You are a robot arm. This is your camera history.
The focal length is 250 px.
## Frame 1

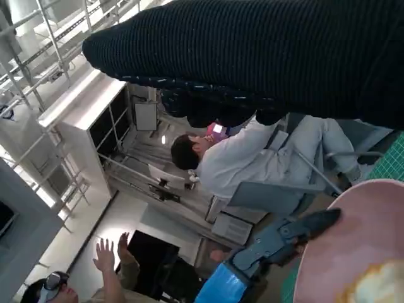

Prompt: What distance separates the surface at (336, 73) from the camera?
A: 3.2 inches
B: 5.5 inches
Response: A

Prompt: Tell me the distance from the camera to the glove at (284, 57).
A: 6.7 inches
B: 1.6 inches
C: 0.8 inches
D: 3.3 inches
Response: D

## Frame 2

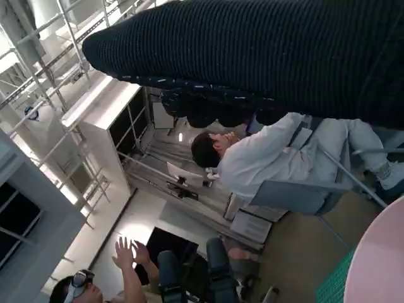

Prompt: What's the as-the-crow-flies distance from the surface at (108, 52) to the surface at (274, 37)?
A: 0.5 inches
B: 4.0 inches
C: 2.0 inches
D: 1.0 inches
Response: C

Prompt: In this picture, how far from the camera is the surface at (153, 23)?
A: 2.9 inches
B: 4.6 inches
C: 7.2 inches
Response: A

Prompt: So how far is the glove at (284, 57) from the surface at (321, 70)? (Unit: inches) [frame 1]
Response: 0.5 inches

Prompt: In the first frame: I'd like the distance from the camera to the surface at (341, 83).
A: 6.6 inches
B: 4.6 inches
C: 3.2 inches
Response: C

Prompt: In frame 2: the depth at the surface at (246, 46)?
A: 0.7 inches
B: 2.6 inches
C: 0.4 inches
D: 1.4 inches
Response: B

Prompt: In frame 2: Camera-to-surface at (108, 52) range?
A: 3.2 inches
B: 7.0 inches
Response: A

